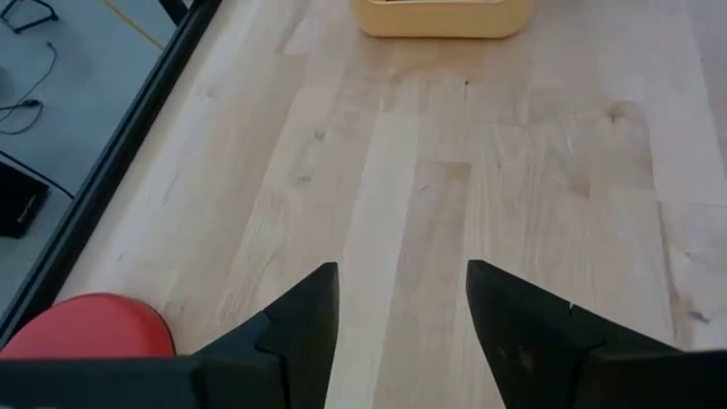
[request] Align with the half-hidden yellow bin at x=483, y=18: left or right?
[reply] Right
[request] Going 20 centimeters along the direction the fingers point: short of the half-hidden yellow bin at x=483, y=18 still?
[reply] Yes
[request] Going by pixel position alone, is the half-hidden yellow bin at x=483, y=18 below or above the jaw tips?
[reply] Above
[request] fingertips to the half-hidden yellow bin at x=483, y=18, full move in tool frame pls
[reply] Right: 10.1 centimeters, then up: 10.7 centimeters, then forward: 29.6 centimeters
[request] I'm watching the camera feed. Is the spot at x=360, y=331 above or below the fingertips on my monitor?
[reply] Below
